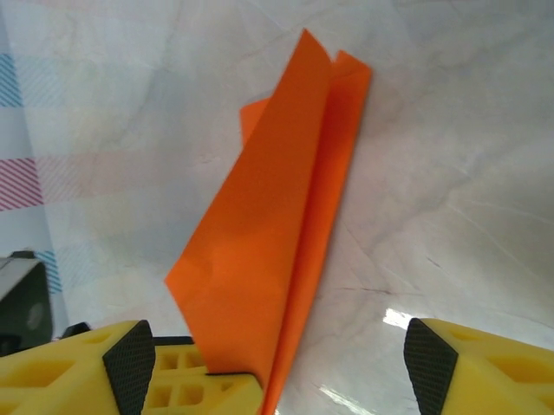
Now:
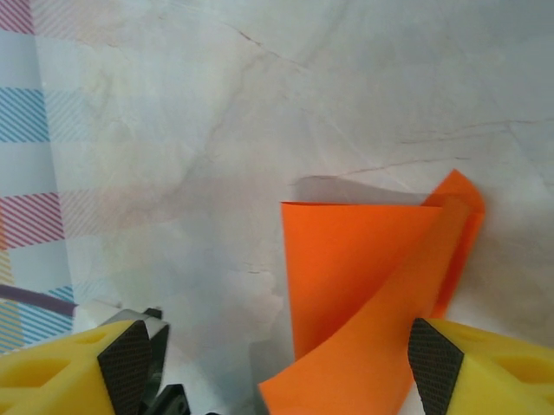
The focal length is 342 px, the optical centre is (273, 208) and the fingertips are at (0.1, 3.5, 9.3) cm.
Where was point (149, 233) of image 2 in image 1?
[120, 160]
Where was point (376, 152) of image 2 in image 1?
[287, 16]
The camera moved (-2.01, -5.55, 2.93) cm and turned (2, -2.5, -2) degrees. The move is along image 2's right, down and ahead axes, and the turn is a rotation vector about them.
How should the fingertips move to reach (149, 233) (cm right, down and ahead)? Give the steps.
In image 1: (120, 160)
Lens distortion: small
With the camera's turn undone = (120, 160) rotated by (-2, 2.5, 2) degrees = (140, 168)
Parallax in y = 168 − 233 = -65 px
Pixels from centre = 168 − 208 = -40 px
Depth = (focal length × move down − pixels from centre × move ahead) ÷ parallax = (342 × (-5.55) − (-40) × 2.93) ÷ (-65) = (-1898.1 − (-117.2)) ÷ (-65) = -1780.9 ÷ (-65) = 27.4 cm
Right of the camera = (x − centre x) × depth ÷ focal length = (149 − 273) × 27.4 ÷ 342 = -9.9 cm
Down from the camera = (y − centre y) × depth ÷ focal length = (233 − 208) × 27.4 ÷ 342 = 2.0 cm
Offset = (right, down, depth) − fingertips = (-9.9, 2.0, 27.4) − (0.1, 3.5, 9.3) = (-10.0, -1.5, 18.1) cm
Between the fingers? no
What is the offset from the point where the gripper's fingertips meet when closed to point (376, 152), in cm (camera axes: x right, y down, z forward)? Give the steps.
In image 1: (287, 16)
Lens distortion: small
With the camera's turn undone = (287, 16) rotated by (-2, 2.5, 2) degrees = (308, 32)
Parallax in y = 32 − 152 = -120 px
Pixels from centre = 32 − 208 = -176 px
Depth = (focal length × move down − pixels from centre × move ahead) ÷ parallax = (342 × (-5.55) − (-176) × 2.93) ÷ (-120) = (-1898.1 − (-515.68)) ÷ (-120) = -1382.42 ÷ (-120) = 11.5 cm
Right of the camera = (x − centre x) × depth ÷ focal length = (376 − 273) × 11.5 ÷ 342 = 3.5 cm
Down from the camera = (y − centre y) × depth ÷ focal length = (152 − 208) × 11.5 ÷ 342 = -1.9 cm
Offset = (right, down, depth) − fingertips = (3.5, -1.9, 11.5) − (0.1, 3.5, 9.3) = (3.4, -5.4, 2.2) cm
Between the fingers? no
